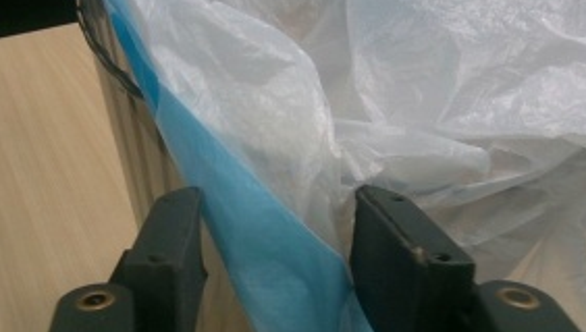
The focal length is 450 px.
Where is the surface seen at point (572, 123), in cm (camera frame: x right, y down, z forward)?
(7.0, -1.1, 12.5)

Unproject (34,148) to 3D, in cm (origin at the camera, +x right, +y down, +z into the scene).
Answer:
(-25.8, -1.8, 42.4)

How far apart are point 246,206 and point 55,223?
34.2cm

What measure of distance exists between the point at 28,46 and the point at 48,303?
1.182ft

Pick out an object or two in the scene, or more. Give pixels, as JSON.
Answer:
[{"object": "bin", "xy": [140, 135]}]

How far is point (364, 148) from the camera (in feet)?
0.37

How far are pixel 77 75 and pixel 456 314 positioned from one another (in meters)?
0.53

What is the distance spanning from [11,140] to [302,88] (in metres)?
0.43

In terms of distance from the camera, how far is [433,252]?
7.7cm

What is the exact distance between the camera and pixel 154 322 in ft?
0.22

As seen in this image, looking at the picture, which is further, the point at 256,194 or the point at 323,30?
the point at 323,30

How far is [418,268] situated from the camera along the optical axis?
7.5 centimetres

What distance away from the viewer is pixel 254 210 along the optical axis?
95 millimetres

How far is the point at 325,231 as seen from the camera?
10.5 centimetres

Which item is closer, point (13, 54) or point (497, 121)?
point (497, 121)

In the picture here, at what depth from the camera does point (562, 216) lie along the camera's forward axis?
0.435 feet

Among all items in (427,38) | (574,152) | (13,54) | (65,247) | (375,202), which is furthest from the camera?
(13,54)

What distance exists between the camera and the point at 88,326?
56 mm
